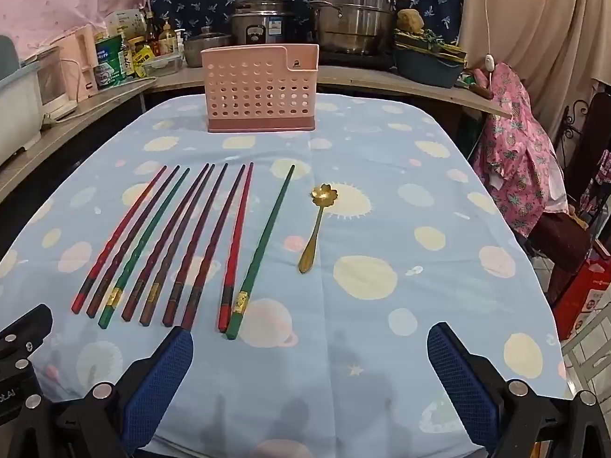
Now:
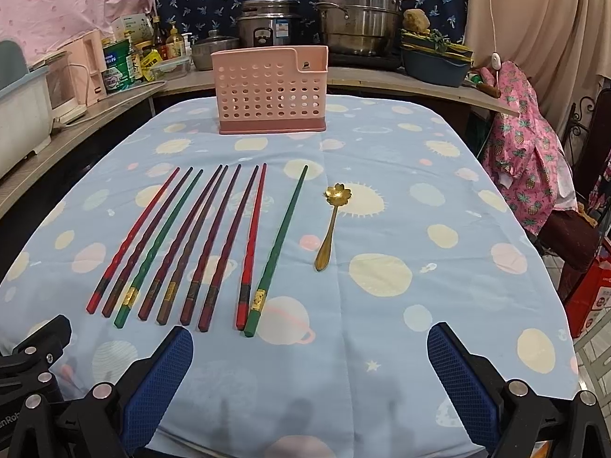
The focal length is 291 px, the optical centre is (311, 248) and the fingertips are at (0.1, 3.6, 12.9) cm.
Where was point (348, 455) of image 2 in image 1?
out of view
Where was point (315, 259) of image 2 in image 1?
[299, 260]
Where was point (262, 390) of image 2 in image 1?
[243, 394]
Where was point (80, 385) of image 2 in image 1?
[66, 386]
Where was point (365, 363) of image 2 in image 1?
[347, 368]
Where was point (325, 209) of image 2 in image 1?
[311, 209]
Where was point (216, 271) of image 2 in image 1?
[200, 273]
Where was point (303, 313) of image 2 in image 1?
[286, 315]
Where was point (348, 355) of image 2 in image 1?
[331, 359]
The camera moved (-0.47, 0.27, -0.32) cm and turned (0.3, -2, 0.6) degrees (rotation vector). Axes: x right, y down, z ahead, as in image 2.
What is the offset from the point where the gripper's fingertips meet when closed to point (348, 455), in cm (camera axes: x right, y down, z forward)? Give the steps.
In image 1: out of view, so can't triangulate
Depth by eye ≈ 14.2 cm
Right of the camera ≈ 2.3 cm
Down from the camera ≈ 12.6 cm
Offset = (right, down, depth) − fingertips = (2.3, 12.6, 14.2) − (0.1, 3.6, 12.9) = (2.2, 9.0, 1.3) cm
If I closed now, would that point be between the fingertips? no
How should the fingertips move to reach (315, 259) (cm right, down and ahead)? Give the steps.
In image 1: (299, 260)
Lens distortion: small
Without the rotation = (299, 260) rotated by (-0.3, 2, -0.6) degrees = (309, 262)
Disparity in x = 309 − 315 = -6 px, too small to triangulate
Depth by eye ≈ 25.7 cm
Right of the camera = (x − centre x) × depth ÷ focal length = (315 − 311) × 25.7 ÷ 291 = 0.4 cm
Down from the camera = (y − centre y) × depth ÷ focal length = (259 − 248) × 25.7 ÷ 291 = 1.0 cm
Offset = (right, down, depth) − fingertips = (0.4, 1.0, 25.7) − (0.1, 3.6, 12.9) = (0.3, -2.6, 12.8) cm
If I closed now, would that point be between the fingertips? no
